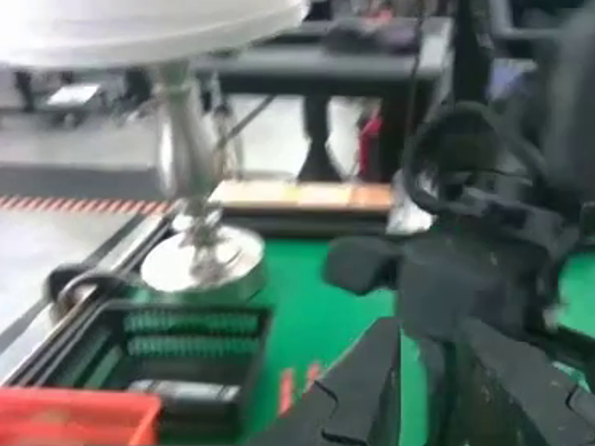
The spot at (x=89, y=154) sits 359.7 centimetres from the camera.
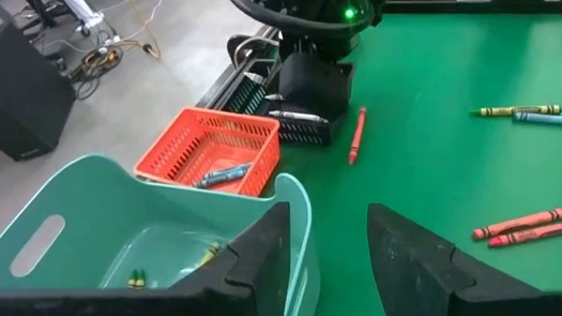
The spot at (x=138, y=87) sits 235.0 centimetres from the camera.
